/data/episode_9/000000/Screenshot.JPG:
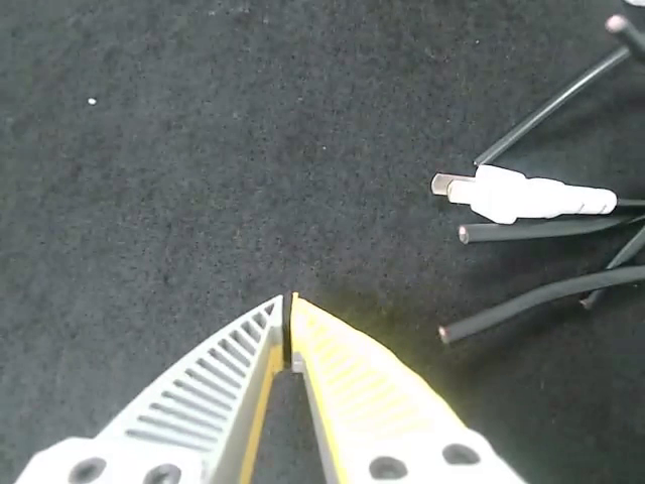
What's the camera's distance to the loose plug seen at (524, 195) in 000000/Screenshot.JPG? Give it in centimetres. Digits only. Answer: 13
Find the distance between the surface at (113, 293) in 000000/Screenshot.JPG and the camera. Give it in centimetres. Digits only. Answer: 14
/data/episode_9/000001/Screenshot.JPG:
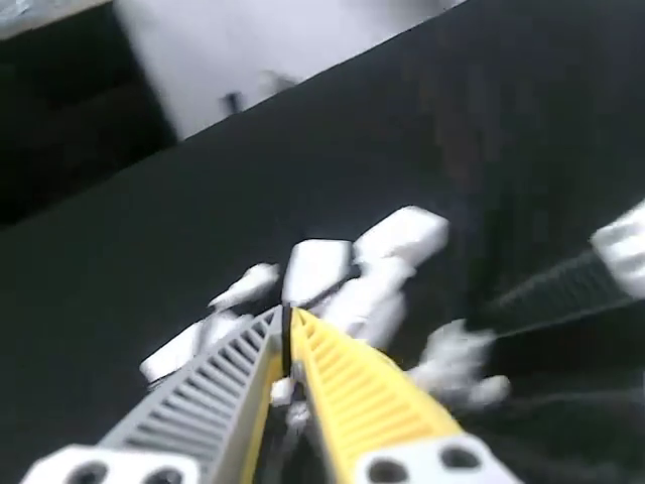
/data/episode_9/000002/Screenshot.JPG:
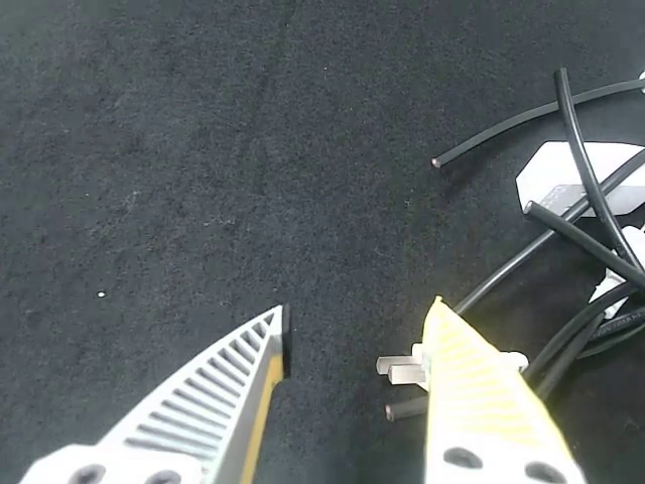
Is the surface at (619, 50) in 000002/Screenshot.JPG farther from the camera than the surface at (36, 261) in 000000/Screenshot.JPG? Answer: yes
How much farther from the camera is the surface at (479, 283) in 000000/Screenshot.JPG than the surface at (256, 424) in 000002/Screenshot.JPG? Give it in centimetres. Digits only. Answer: 5
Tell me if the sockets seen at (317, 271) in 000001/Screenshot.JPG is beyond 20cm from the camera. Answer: yes
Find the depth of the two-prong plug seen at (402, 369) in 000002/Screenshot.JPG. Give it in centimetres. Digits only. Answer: 15
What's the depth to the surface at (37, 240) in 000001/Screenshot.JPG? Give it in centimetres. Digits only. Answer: 39
